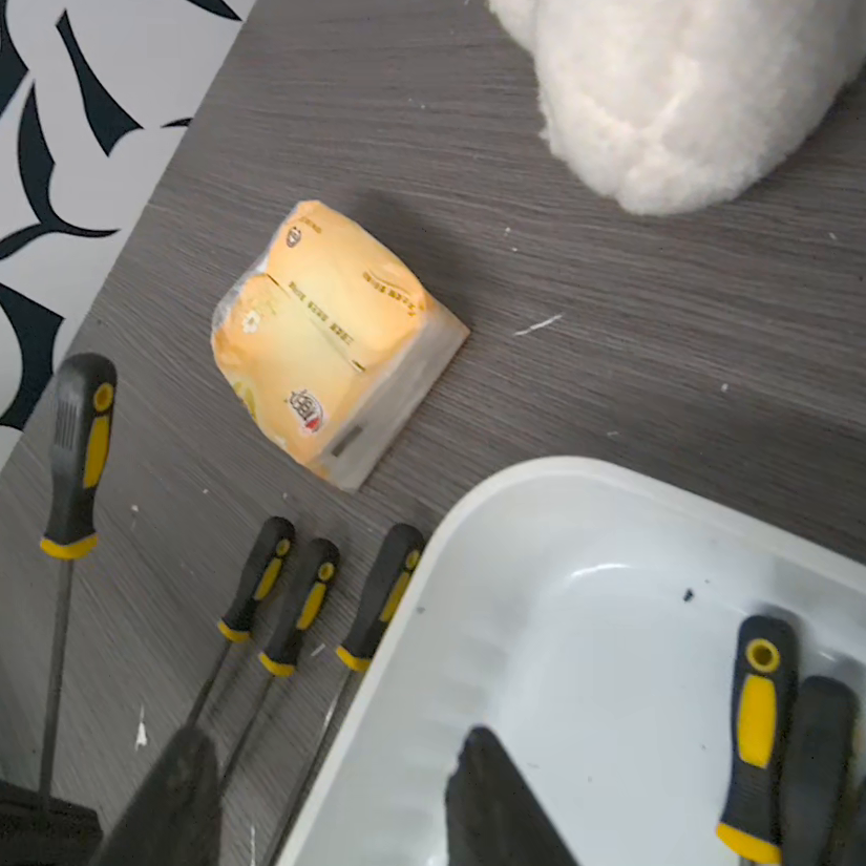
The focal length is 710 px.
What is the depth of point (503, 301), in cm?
34.1
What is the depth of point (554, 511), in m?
0.228
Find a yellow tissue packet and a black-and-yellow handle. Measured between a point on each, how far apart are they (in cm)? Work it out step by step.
Yellow tissue packet: pixel (336, 340), depth ~ 33.8 cm
Black-and-yellow handle: pixel (771, 655), depth ~ 20.5 cm
Gap across the image ~ 15.6 cm
Depth gap = 33.8 - 20.5 = 13.3 cm
Total distance = sqrt(gap across the image**2 + depth gap**2) = sqrt(15.6**2 + 13.3**2) = 20.5 cm
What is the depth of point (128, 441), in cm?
51.5
